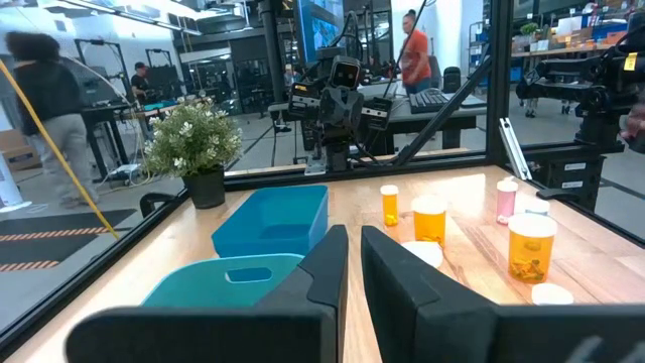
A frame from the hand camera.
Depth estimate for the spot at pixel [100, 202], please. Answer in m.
The distance between the lens and the spot at pixel [100, 202] is 3.489 meters.
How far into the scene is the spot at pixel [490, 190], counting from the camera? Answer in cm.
Along the camera's viewing axis, the spot at pixel [490, 190] is 61.2 centimeters out.
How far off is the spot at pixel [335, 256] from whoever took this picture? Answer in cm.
The depth of the spot at pixel [335, 256] is 8.1 centimeters.
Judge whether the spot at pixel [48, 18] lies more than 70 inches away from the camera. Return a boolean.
true
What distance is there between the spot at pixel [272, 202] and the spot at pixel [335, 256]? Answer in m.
Straight-line distance, the spot at pixel [272, 202] to the spot at pixel [335, 256]: 0.489 meters.
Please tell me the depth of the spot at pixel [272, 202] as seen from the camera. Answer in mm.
The range from the camera to the spot at pixel [272, 202] is 561 millimeters.
